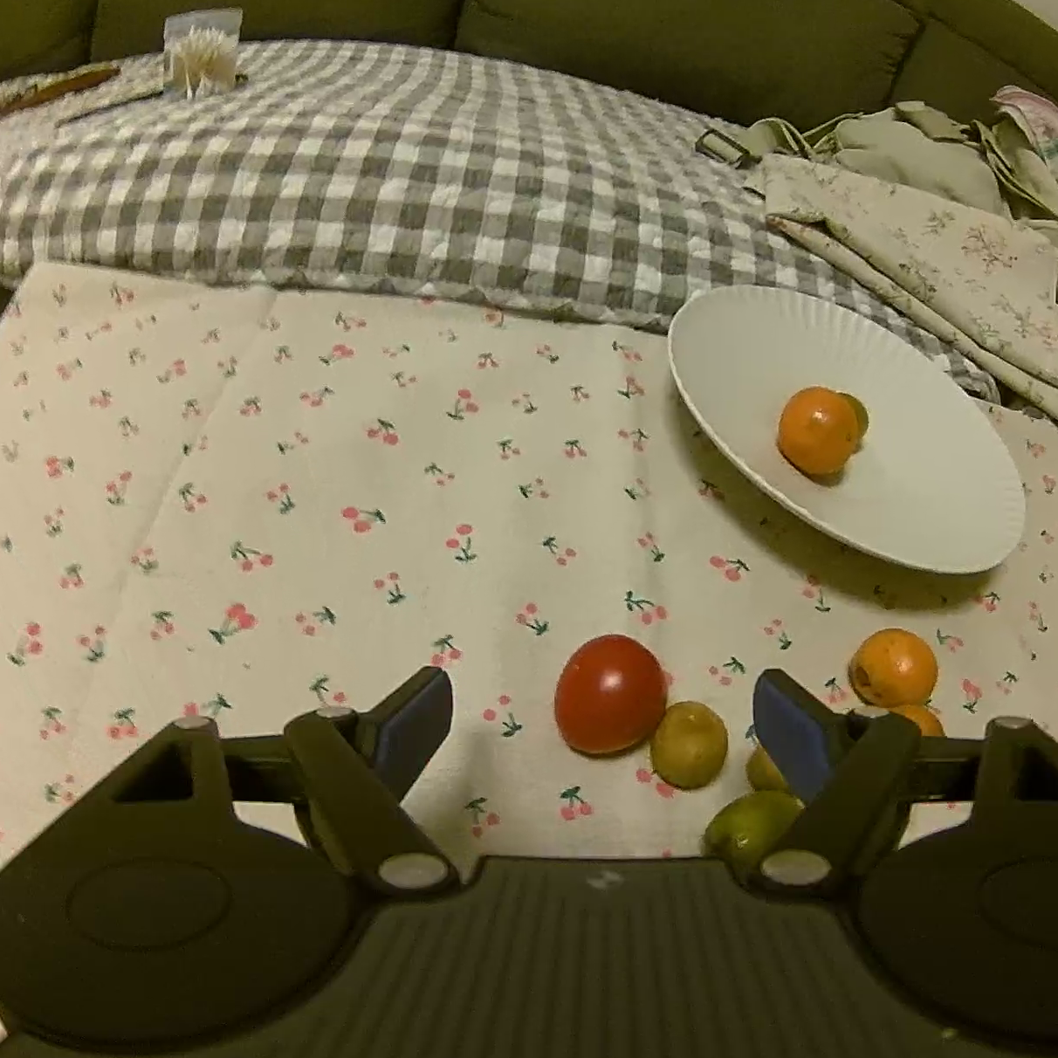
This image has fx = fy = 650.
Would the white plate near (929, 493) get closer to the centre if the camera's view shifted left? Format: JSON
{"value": "no"}
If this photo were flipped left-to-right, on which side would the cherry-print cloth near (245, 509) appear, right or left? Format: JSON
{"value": "right"}
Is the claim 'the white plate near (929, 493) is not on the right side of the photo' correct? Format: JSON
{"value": "no"}
